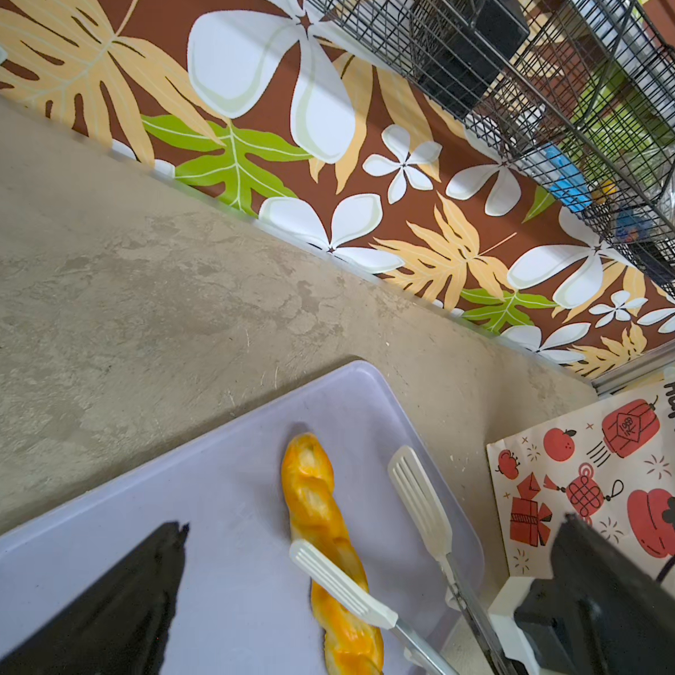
How far must the arm move sideways so the gripper is aligned with the tray at pixel (242, 623)?
[1] left by 10.2 cm
[2] right by 10.2 cm
Answer:
1
Tell me whether the jaws would still fall short of the tray at pixel (242, 623) once pushed 5 cm along their axis.
[1] No
[2] Yes
Answer:
2
To aim at the tray at pixel (242, 623), must I shift up or down in what my camera sees?
[1] up
[2] down
Answer:
2
